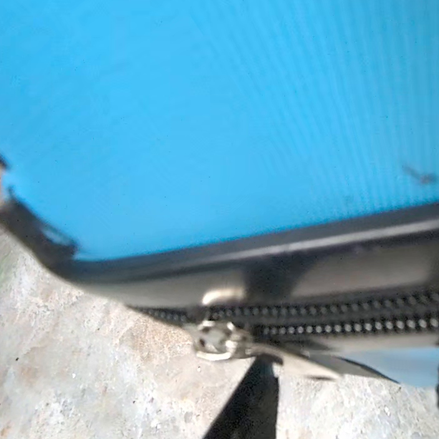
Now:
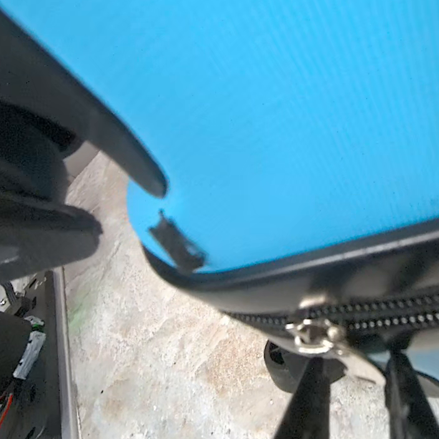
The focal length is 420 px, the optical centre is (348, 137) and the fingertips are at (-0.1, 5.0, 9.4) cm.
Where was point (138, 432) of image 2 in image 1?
[54, 401]
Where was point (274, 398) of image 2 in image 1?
[202, 365]
